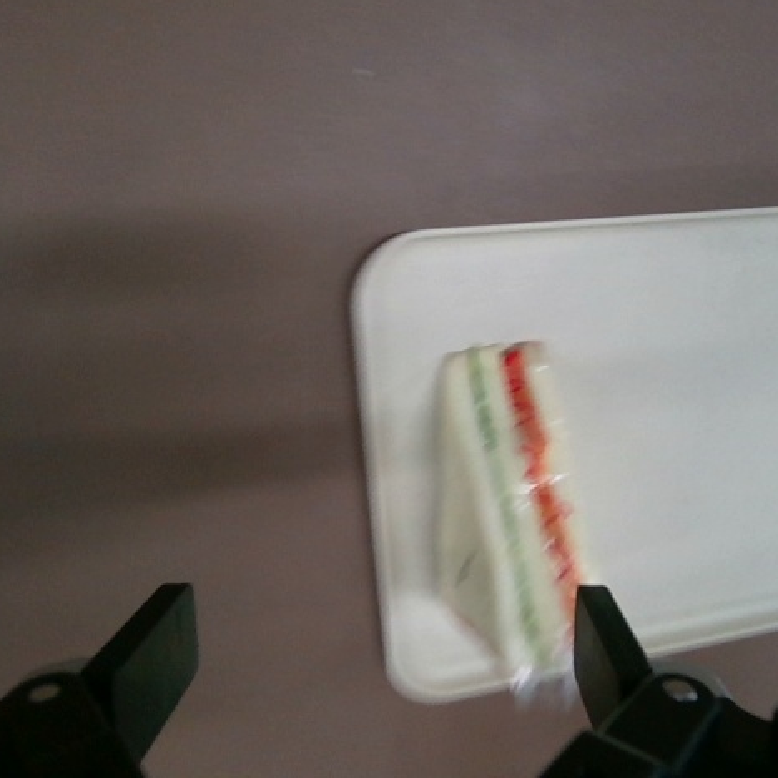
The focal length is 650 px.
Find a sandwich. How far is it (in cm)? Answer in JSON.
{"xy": [504, 497], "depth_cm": 32.1}
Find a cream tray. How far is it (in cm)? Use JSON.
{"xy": [733, 379], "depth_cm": 35.6}
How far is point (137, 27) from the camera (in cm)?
25.1
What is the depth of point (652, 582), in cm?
38.6
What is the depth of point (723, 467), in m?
0.37
